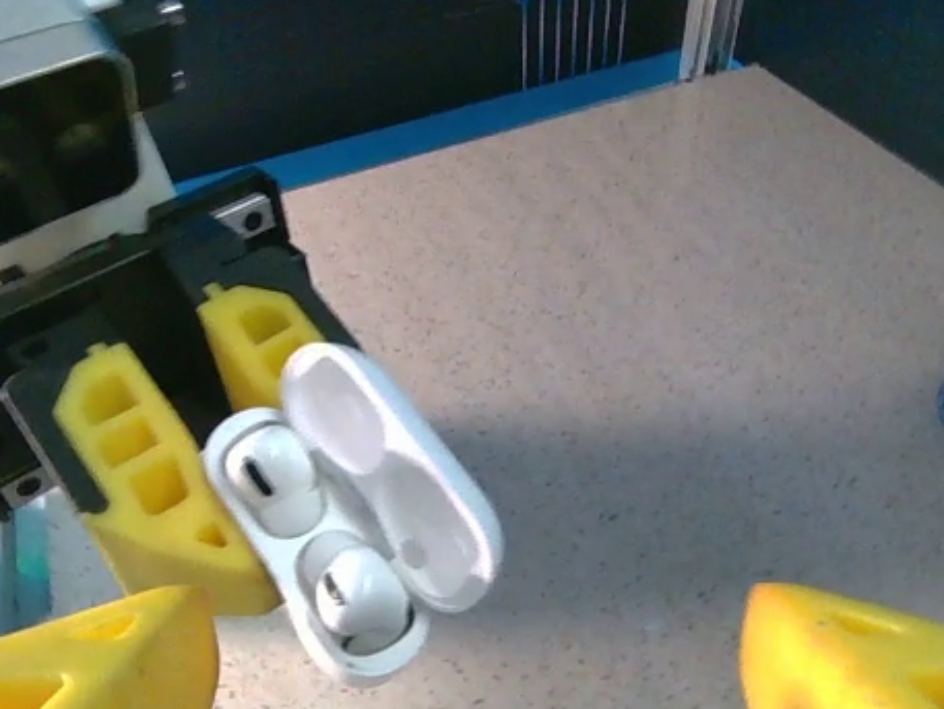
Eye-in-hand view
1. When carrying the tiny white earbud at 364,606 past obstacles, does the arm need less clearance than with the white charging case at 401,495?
yes
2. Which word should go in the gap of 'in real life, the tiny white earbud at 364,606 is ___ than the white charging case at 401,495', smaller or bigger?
smaller
